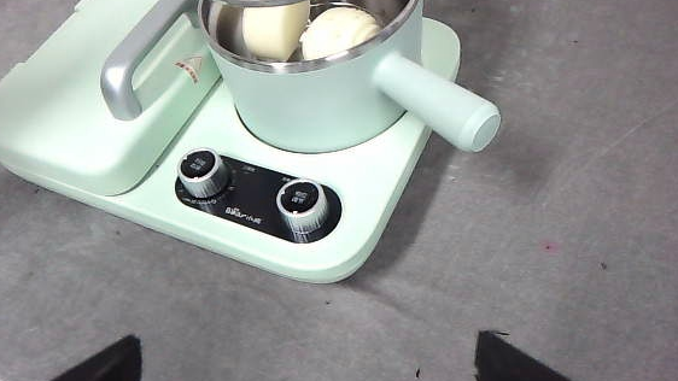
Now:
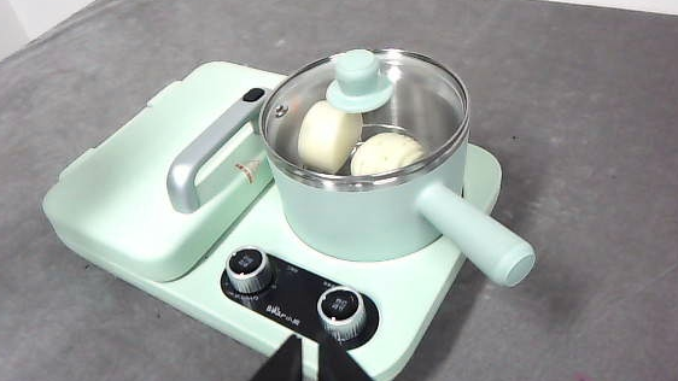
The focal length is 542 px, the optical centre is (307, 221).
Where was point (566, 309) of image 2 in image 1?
[530, 180]
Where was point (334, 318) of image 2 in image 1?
[296, 212]
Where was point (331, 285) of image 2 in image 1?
[290, 179]
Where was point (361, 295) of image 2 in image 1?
[321, 186]
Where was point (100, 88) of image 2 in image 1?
[26, 1]
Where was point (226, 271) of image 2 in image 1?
[179, 178]
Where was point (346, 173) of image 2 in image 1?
[298, 58]
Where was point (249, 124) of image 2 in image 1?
[185, 17]
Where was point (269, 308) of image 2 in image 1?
[228, 210]
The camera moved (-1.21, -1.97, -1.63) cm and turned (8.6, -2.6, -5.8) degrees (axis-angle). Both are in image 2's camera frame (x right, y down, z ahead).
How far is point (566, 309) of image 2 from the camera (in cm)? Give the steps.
Match in image 1: (530, 180)
Lens distortion: small
Without the rotation = (530, 180) rotated by (-8.6, 2.6, 5.8) degrees = (559, 286)
Shift in y = 286 − 309 = -23 px
Pixels from centre = 286 − 221 = 65 px
Depth = (focal length × move down − pixels from centre × move ahead) ÷ shift = (542 × (-1.97) − 65 × (-1.63)) ÷ (-23) = (-1067.74 − (-105.95)) ÷ (-23) = -961.79 ÷ (-23) = 41.8 cm
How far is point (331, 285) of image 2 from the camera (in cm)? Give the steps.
Match in image 1: (290, 179)
Lens distortion: small
Without the rotation = (290, 179) rotated by (-8.6, 2.6, 5.8) degrees = (315, 260)
Shift in y = 260 − 285 = -25 px
Pixels from centre = 260 − 221 = 39 px
Depth = (focal length × move down − pixels from centre × move ahead) ÷ shift = (542 × (-1.97) − 39 × (-1.63)) ÷ (-25) = (-1067.74 − (-63.57)) ÷ (-25) = -1004.17 ÷ (-25) = 40.2 cm
